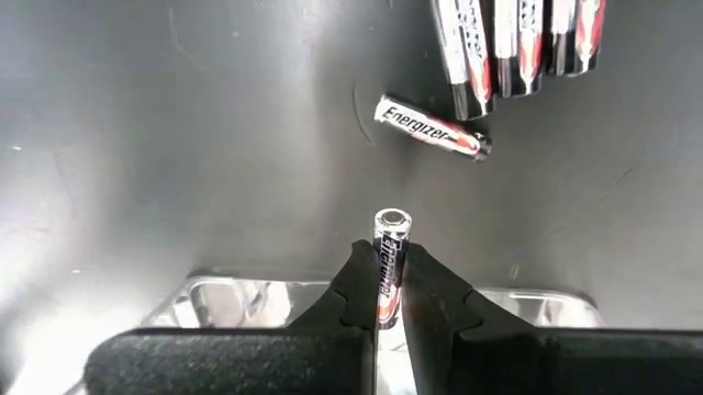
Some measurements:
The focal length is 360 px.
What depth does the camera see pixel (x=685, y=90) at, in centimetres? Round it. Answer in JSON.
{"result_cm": 11}

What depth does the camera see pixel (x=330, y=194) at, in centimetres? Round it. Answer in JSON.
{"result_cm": 16}

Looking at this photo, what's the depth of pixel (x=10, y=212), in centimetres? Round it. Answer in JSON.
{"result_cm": 21}

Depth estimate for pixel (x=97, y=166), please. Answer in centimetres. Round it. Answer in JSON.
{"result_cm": 17}

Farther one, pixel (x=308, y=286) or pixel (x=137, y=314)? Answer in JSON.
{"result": "pixel (x=137, y=314)"}

